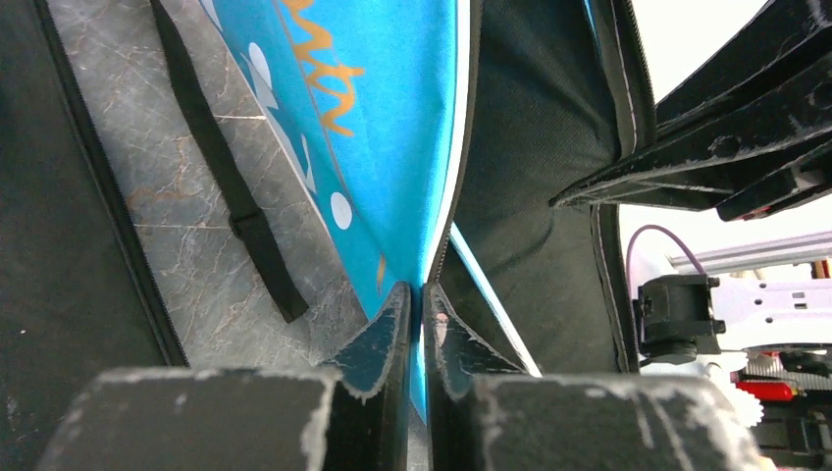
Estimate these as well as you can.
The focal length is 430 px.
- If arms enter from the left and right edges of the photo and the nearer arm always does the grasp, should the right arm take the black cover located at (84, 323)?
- no
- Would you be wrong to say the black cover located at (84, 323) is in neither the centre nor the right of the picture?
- no
